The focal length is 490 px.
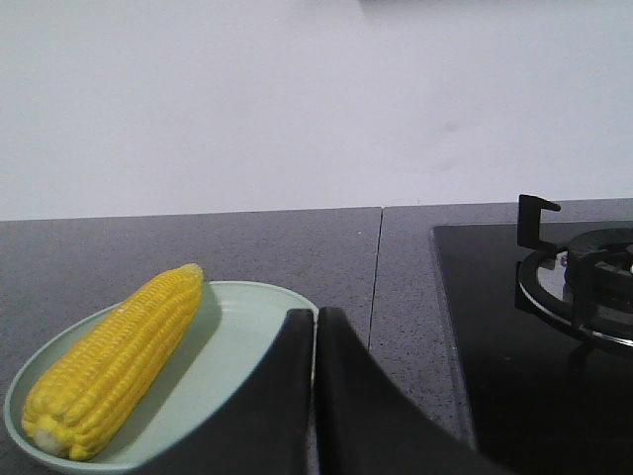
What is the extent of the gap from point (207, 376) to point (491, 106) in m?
0.457

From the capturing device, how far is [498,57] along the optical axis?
56.9 cm

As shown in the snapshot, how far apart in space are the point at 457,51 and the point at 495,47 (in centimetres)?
4.2

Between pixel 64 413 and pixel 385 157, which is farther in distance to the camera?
pixel 385 157

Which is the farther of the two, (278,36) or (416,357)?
(278,36)

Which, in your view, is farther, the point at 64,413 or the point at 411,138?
the point at 411,138

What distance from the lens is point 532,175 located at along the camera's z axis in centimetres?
63.4

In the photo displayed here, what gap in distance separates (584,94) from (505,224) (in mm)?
177

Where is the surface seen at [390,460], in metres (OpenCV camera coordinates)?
(0.009, 0.029, 0.060)

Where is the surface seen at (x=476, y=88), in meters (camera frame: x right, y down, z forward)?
(0.189, -0.161, 0.588)

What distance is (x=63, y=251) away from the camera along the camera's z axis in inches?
24.79

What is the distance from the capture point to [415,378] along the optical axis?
325 mm

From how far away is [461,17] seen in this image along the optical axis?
21.72 inches

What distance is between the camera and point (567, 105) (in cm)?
58.2

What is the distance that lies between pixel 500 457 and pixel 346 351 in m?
0.213

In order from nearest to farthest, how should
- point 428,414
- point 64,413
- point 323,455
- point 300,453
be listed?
point 300,453, point 323,455, point 64,413, point 428,414

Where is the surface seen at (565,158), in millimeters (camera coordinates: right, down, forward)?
(311, -81, 621)

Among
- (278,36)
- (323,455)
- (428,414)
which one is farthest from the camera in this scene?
(278,36)

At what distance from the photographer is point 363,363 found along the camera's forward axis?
0.089m

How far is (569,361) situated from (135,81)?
1.888 ft

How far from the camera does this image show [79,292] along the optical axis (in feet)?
1.641

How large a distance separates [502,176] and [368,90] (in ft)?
0.688

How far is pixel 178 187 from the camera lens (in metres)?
0.705
